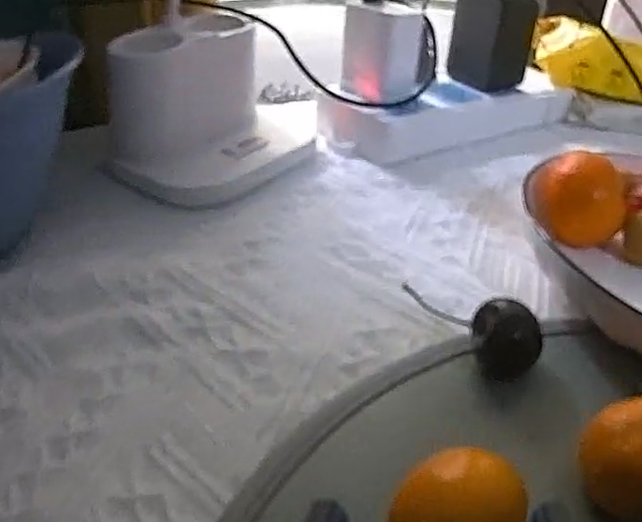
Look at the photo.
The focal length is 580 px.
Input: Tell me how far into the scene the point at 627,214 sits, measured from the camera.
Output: 23.3 cm
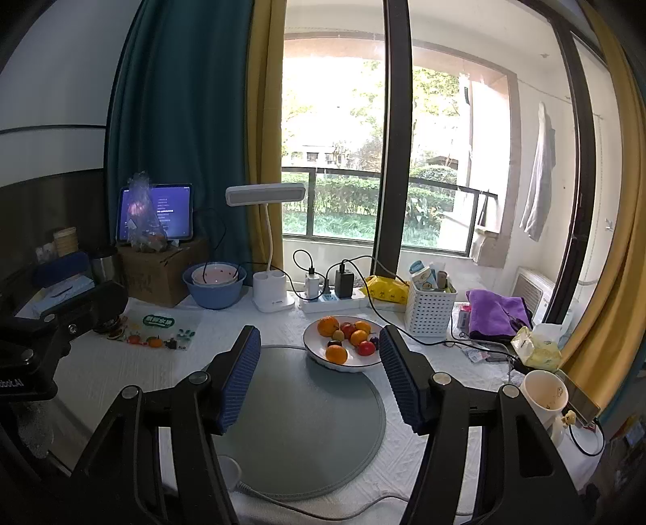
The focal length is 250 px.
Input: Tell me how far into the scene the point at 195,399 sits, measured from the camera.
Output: 6.4 cm
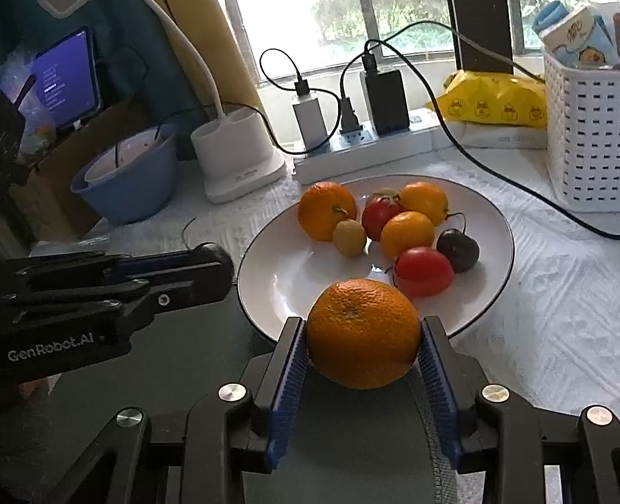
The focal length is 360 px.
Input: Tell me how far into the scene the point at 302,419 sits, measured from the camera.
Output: 17.5 cm
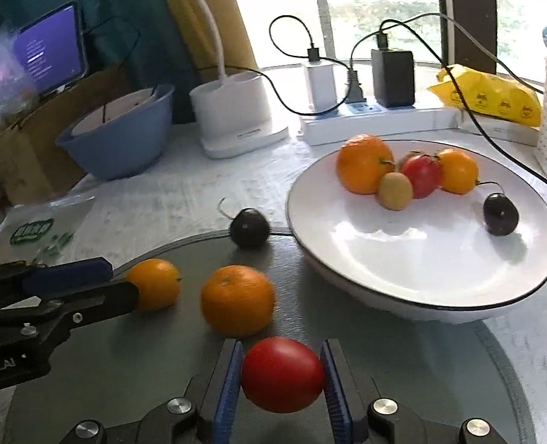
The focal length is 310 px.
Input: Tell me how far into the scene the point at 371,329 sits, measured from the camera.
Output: 14.6 cm
